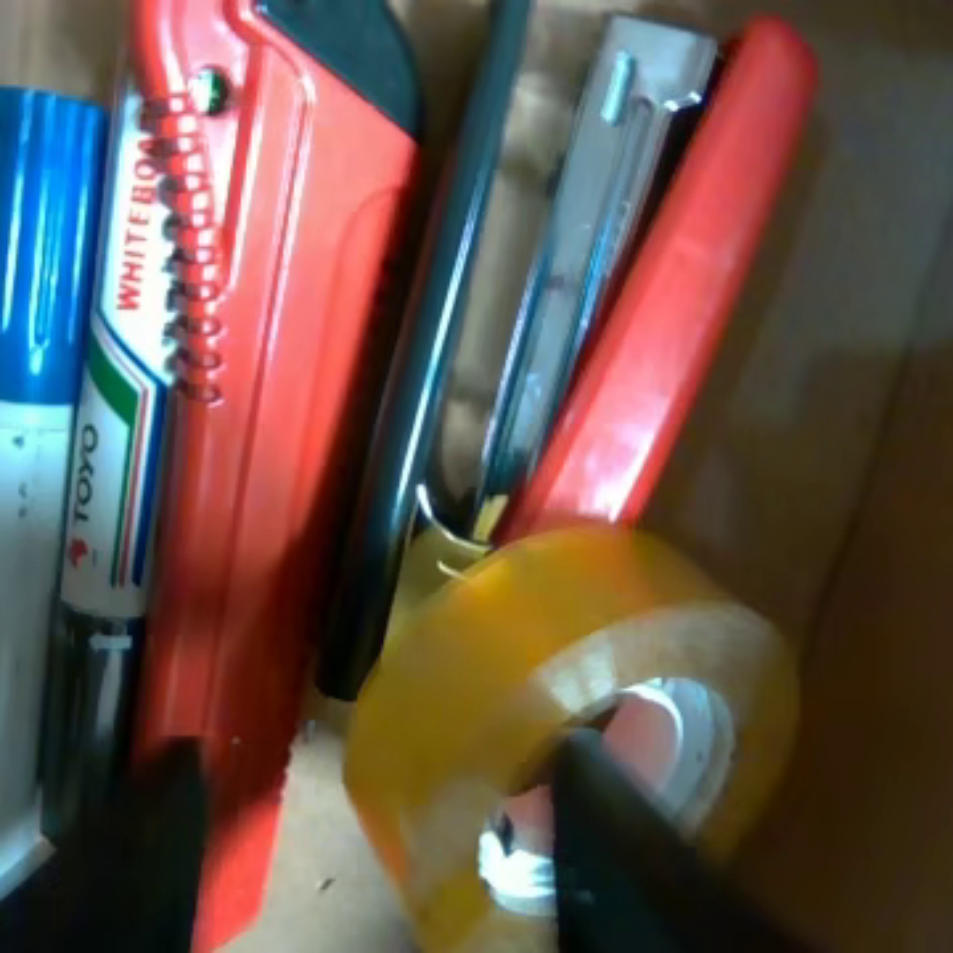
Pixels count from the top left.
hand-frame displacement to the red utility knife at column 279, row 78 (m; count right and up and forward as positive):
(-0.008, 0.070, 0.030)
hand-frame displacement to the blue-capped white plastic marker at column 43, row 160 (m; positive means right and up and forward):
(-0.037, 0.061, 0.036)
